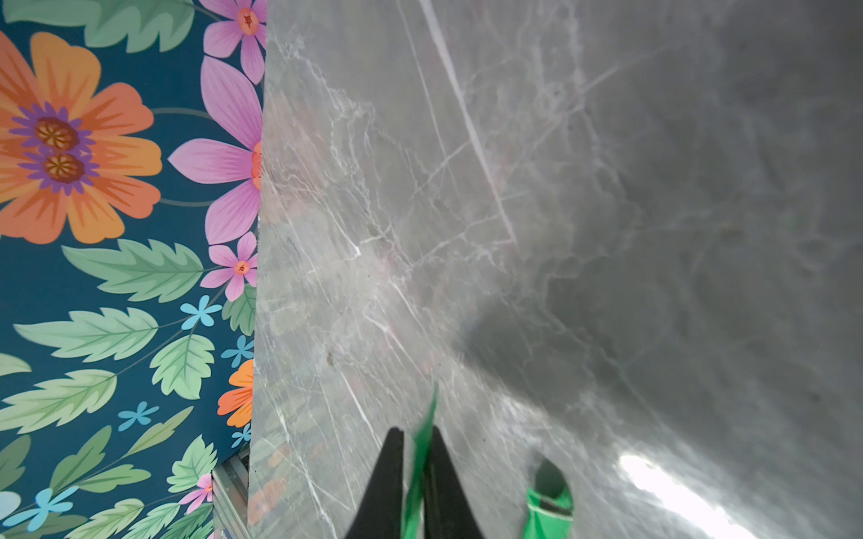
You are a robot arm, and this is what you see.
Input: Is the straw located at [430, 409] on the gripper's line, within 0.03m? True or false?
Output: True
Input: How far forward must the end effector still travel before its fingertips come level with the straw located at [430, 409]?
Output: 0.024m
